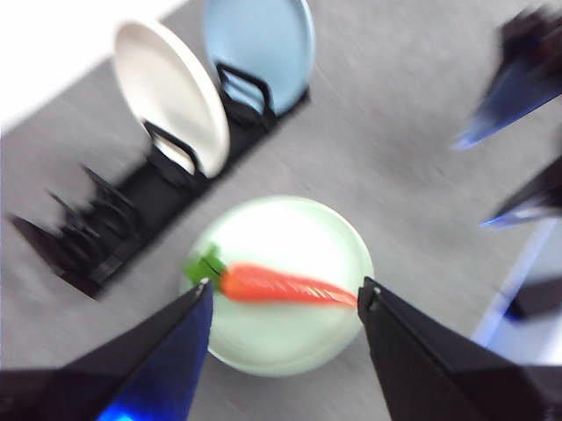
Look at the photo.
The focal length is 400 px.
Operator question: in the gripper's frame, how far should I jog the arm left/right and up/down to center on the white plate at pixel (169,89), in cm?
15.0 cm to the left, 3.8 cm up.
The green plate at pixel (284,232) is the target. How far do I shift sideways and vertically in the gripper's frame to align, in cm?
0.4 cm to the left, 12.2 cm down.
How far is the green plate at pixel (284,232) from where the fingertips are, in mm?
350 mm.
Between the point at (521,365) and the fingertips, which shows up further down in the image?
The point at (521,365).
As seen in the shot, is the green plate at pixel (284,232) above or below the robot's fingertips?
Above.
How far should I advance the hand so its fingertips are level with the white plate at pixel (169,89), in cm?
41.4 cm.
